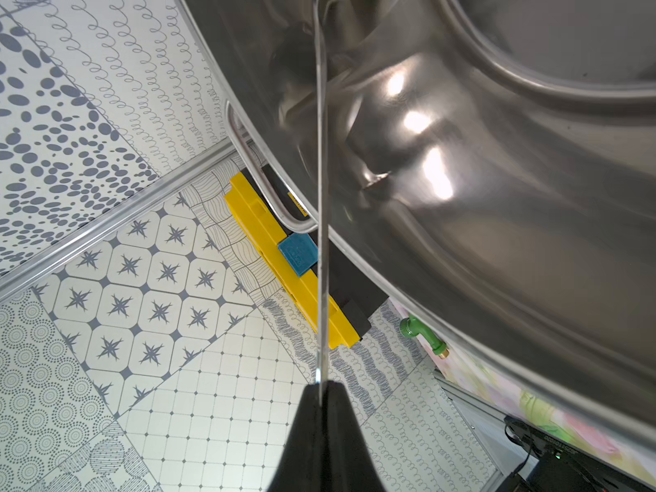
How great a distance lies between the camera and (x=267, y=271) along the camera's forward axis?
668mm

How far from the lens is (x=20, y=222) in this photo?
44.7 centimetres

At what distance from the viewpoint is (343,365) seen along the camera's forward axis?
675 mm

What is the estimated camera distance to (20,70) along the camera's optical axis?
0.280 meters

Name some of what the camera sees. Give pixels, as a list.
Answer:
- big round steel stockpot (528, 222)
- all-steel ladle (322, 214)

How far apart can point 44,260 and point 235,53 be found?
673mm

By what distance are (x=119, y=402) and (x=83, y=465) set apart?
0.114 meters

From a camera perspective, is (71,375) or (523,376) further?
(71,375)

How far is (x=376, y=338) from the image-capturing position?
705 millimetres

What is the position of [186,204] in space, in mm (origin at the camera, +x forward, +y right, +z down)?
(647, -337, -93)

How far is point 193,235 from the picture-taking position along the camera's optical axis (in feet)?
2.100

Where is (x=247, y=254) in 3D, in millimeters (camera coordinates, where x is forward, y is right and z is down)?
(663, -195, 19)

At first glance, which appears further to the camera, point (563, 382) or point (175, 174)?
point (175, 174)

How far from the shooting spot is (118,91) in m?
0.372

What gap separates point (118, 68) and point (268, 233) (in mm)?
295

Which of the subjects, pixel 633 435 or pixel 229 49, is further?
pixel 229 49

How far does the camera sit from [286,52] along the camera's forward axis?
0.157m

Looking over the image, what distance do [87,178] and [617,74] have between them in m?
0.656
